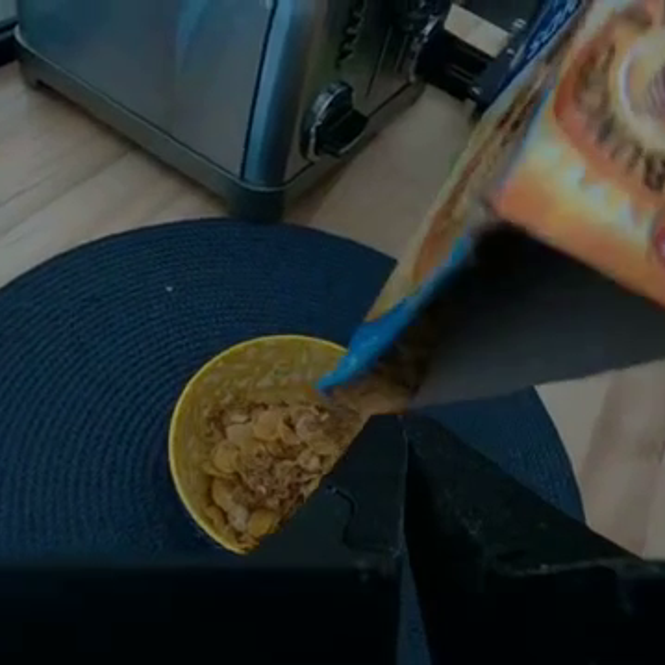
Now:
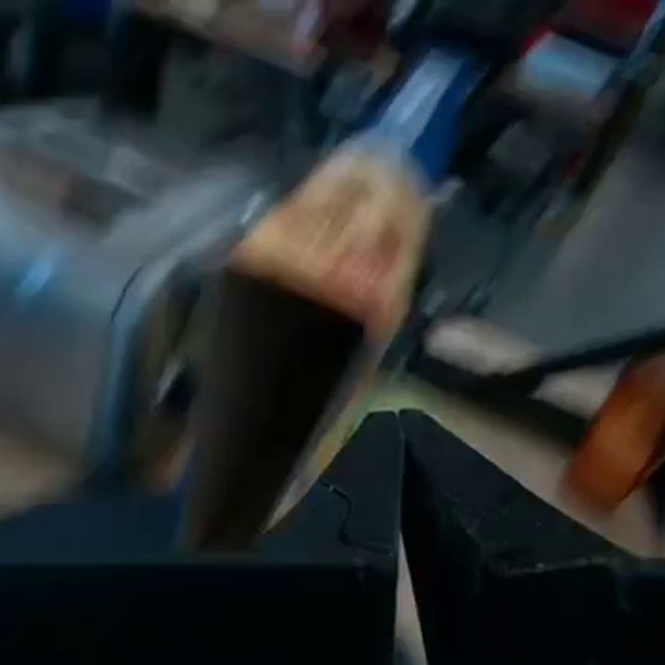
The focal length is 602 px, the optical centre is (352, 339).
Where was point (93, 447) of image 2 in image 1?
[244, 173]
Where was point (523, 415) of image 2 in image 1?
out of view
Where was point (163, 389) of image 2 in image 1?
[322, 111]
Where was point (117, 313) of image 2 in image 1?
[281, 1]
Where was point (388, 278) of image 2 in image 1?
moved
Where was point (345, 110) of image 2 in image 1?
out of view
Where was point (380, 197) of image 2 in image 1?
moved
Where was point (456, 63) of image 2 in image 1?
out of view
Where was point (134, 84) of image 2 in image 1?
out of view
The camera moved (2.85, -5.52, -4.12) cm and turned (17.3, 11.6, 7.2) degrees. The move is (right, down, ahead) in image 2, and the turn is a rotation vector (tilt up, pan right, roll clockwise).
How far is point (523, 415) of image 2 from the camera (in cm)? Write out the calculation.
Same point in image 1: out of view, so can't triangulate
Depth by eye ≈ 69.0 cm
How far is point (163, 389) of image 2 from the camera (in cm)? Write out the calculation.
Same point in image 1: (322, 111)
Lens distortion: small
With the camera's turn undone = (322, 111) rotated by (-17.3, -11.6, -7.2) degrees = (186, 312)
Disparity in y = 312 - 389 = -77 px
Pixels from centre = 312 - 339 = -27 px
Depth = (focal length * move down - pixels from centre * move ahead) / disparity = (602 * (-5.52) - (-27) * (-4.12)) / (-77) = (-3323.04 - 111.24) / (-77) = -3434.28 / (-77) = 44.6 cm
